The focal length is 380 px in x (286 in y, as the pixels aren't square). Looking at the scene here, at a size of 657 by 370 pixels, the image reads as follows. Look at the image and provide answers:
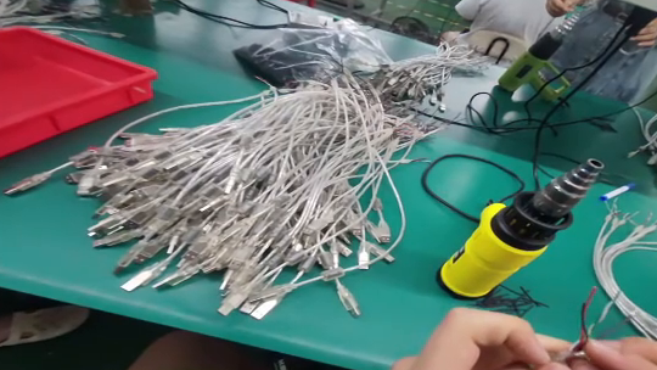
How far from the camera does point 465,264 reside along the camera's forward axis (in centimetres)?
42.7

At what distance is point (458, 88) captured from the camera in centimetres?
100.7

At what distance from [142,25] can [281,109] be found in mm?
604

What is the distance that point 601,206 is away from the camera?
0.661 meters

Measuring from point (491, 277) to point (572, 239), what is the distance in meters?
0.301

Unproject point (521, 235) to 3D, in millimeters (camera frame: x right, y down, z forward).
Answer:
(192, 66, 346)

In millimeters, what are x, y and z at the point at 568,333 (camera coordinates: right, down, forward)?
(313, 259, 435)

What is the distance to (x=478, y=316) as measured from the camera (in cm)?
15.0

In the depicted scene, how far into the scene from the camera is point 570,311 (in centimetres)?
45.9

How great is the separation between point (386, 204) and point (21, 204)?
1.478 feet

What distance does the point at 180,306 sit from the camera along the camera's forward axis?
44.9 centimetres

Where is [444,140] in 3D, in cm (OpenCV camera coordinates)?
(25.1, -12.5, 78.3)

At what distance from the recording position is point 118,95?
678mm

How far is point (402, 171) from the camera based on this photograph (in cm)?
66.8

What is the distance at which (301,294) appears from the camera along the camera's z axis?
0.463 meters
